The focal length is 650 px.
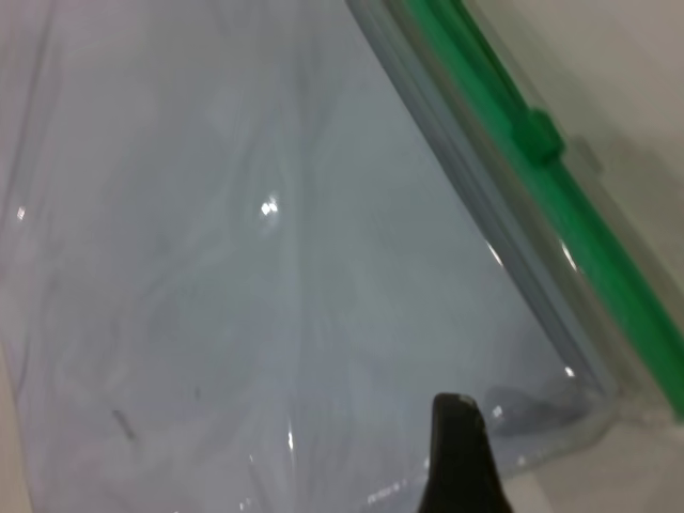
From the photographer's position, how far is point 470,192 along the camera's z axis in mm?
175

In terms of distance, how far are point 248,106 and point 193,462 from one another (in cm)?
12.3

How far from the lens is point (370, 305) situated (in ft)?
0.620

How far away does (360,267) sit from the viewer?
0.192m

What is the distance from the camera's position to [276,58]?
220 millimetres

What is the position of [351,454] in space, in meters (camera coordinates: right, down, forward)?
(0.004, 0.055, 0.187)

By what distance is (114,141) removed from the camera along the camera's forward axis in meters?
0.266

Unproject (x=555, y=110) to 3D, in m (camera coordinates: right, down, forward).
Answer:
(0.055, -0.038, 0.165)

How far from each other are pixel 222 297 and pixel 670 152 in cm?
14.1

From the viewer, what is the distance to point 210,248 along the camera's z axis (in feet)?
0.750

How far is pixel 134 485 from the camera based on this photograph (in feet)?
0.781

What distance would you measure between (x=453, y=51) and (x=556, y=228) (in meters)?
0.057

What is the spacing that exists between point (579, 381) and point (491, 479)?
0.069m

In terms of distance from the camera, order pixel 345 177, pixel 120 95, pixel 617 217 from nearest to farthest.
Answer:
pixel 617 217
pixel 345 177
pixel 120 95

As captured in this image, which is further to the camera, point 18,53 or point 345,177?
point 18,53

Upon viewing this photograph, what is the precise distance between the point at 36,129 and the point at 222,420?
0.173 meters

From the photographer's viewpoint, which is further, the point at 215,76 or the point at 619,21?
the point at 215,76

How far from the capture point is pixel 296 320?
20.4cm

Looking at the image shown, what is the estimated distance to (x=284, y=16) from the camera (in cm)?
22.0

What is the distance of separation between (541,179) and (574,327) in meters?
0.037

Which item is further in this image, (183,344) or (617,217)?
(183,344)

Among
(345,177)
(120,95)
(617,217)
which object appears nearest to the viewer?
(617,217)

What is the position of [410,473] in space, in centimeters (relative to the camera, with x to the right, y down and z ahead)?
(2.0, 5.7, 17.6)
